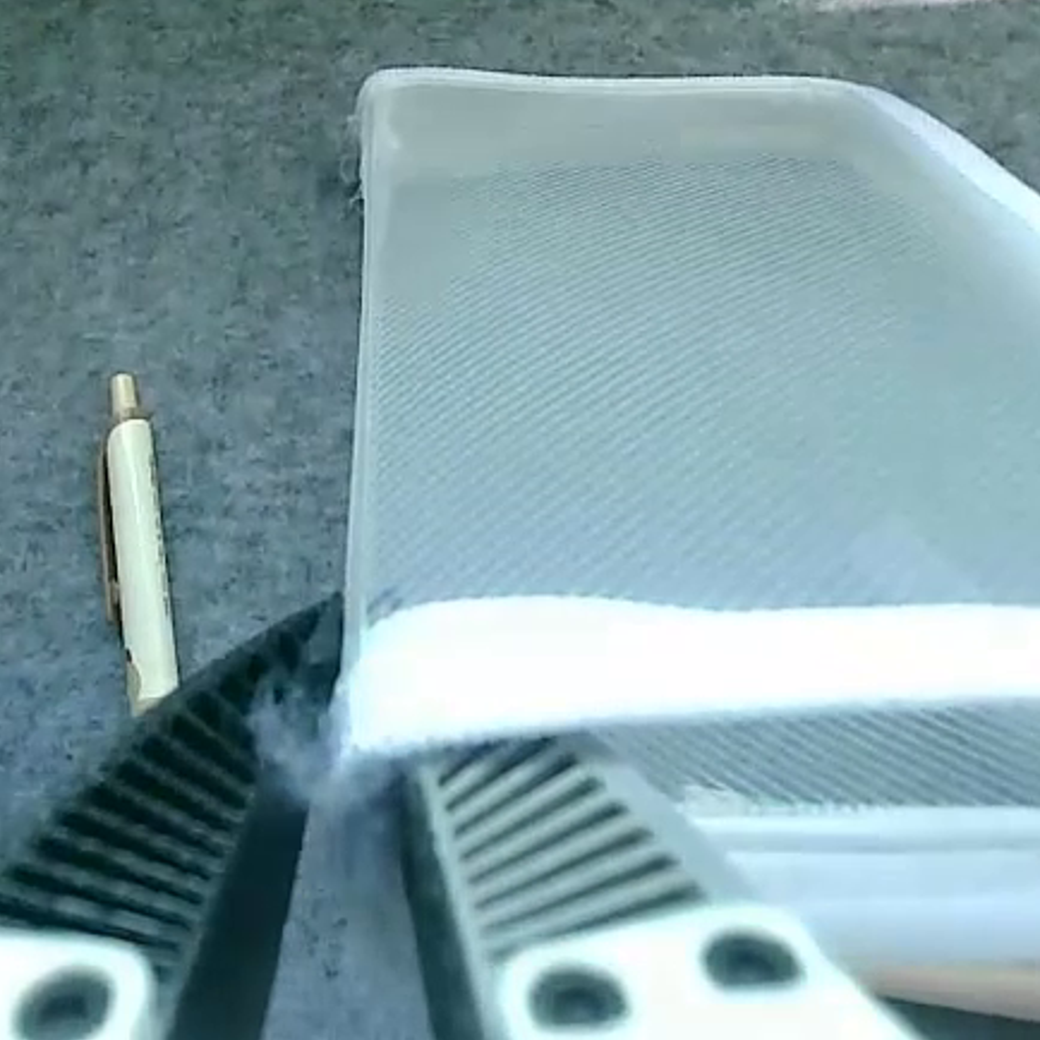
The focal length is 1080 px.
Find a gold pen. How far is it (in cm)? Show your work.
Pixel: (135, 552)
Endpoints: (101, 546), (163, 540)
Apparent span = sqrt((163 - 101)^2 + (546 - 540)^2) = 62 px
Real span: about 1.4 cm
Depth = focal length * real span / apparent span = 1080 * 1.4 / 62 = 24.4 cm
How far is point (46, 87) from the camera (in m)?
0.29
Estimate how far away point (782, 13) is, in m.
0.28
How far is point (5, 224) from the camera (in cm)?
27.4
